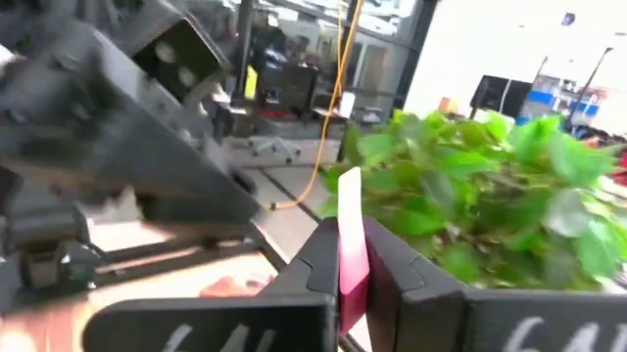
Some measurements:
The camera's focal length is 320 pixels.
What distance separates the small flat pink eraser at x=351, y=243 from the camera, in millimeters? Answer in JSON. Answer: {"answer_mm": 87}
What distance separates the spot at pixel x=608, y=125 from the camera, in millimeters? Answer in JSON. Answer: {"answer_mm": 3292}
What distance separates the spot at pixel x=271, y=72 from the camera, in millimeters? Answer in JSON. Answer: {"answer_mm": 2306}
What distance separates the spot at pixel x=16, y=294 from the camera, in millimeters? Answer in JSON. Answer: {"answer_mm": 452}
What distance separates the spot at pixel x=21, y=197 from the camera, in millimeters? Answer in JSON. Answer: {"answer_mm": 403}
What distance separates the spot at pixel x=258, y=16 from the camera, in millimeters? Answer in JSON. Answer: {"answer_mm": 3521}
